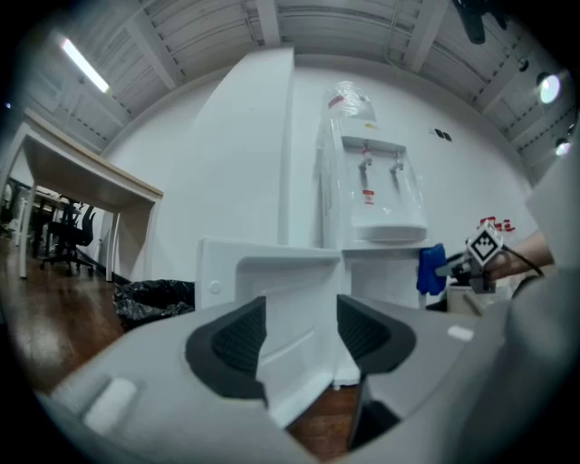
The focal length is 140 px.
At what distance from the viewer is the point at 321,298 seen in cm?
28.1

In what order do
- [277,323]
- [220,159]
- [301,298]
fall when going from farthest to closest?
[220,159] > [301,298] > [277,323]

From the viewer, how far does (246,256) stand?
12.6 centimetres

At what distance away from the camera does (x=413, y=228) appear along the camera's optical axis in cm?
27.9

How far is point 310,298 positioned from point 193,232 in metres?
0.406

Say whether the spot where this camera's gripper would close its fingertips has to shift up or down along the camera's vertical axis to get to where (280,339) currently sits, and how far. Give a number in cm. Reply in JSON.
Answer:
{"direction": "down", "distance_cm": 12.0}

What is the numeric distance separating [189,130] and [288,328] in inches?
36.72

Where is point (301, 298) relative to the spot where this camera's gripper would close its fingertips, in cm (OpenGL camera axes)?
(0.4, -6.8, -11.9)

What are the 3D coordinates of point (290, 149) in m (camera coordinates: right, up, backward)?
(-0.025, 0.449, -0.694)

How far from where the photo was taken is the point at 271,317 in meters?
0.175

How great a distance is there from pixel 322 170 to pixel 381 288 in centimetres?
55.6

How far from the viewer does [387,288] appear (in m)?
0.437

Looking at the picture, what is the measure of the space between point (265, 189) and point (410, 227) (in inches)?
15.91

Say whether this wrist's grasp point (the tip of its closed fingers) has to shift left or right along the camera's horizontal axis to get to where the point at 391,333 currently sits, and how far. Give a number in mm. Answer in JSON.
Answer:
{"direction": "right", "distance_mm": 29}

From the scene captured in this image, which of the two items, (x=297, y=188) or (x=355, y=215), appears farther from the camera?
(x=297, y=188)

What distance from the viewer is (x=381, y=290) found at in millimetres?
443

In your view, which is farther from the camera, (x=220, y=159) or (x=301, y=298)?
(x=220, y=159)

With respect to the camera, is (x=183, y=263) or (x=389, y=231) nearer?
(x=389, y=231)

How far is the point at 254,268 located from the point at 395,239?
1.076 ft

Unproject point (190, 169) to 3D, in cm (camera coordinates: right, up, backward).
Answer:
(-42.1, 25.0, -44.8)

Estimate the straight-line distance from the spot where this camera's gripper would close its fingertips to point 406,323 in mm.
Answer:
80

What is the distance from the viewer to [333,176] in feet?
1.290

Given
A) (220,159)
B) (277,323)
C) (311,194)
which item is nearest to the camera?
(277,323)

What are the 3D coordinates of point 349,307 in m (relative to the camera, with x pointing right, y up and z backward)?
(0.033, -0.047, -0.074)

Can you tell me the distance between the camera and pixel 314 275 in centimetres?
26.2

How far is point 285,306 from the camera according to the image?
0.648ft

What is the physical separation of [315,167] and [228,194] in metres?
0.459
